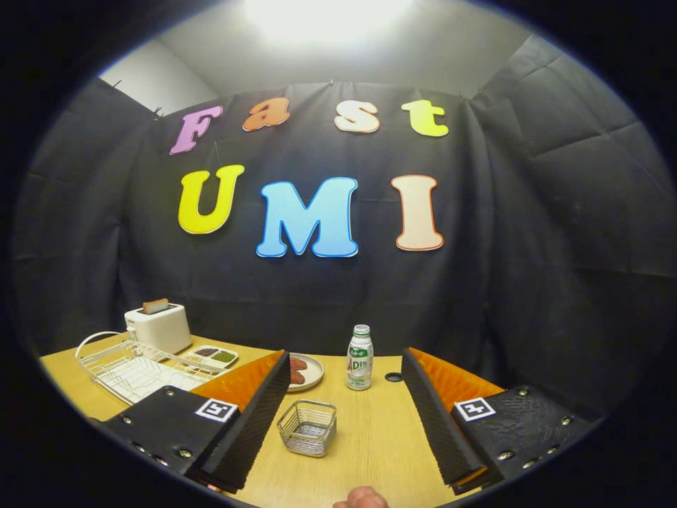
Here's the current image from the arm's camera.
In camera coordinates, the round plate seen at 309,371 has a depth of 56.1 centimetres.
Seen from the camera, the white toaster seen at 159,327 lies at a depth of 48.4 centimetres.
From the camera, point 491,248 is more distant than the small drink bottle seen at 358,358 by 22.7 centimetres.
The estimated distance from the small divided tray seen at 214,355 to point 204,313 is 23.2 centimetres.
